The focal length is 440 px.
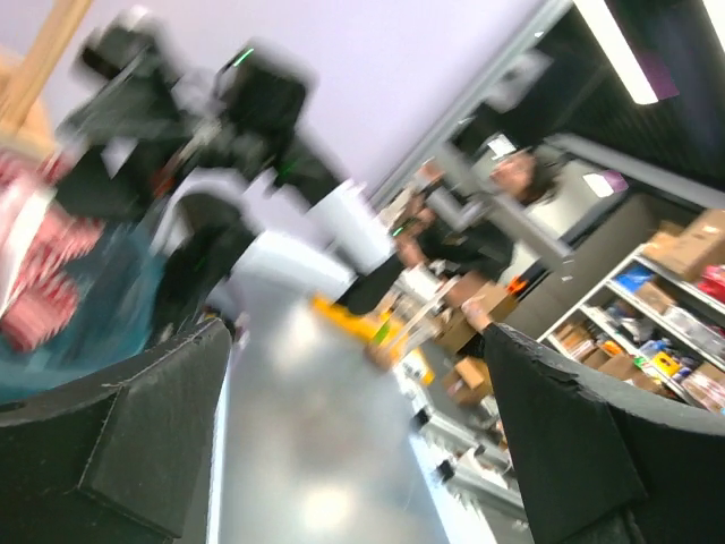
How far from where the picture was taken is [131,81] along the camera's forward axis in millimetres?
311

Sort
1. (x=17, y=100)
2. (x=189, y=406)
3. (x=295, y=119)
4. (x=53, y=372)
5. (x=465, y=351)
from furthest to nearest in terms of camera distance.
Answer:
1. (x=465, y=351)
2. (x=17, y=100)
3. (x=295, y=119)
4. (x=53, y=372)
5. (x=189, y=406)

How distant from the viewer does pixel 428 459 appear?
2.282 feet

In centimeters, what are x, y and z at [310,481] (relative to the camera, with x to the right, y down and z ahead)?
(-5.7, 21.9, 47.1)

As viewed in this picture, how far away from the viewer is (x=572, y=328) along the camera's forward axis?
3798mm

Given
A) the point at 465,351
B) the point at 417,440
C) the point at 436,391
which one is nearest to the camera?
the point at 417,440

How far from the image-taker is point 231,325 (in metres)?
0.59

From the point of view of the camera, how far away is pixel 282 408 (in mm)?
535

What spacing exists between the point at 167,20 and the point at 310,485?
683mm

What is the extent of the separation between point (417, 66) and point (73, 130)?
0.66m

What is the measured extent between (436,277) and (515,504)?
2.927 feet

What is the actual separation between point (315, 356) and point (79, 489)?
0.64 meters

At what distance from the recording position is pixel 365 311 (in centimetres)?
67.7

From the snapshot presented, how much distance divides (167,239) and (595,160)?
3.97 metres

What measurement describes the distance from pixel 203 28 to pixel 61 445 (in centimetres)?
76.7

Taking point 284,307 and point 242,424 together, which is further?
point 284,307

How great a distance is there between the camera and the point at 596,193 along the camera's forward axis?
381.5 centimetres

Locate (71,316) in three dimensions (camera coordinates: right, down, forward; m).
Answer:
(-0.270, 0.037, 0.403)

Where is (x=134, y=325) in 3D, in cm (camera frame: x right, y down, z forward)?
(-20.5, 4.4, 39.2)

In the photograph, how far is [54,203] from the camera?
33.0cm

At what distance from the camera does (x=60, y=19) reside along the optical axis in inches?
19.72

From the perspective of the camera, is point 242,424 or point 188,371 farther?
point 242,424
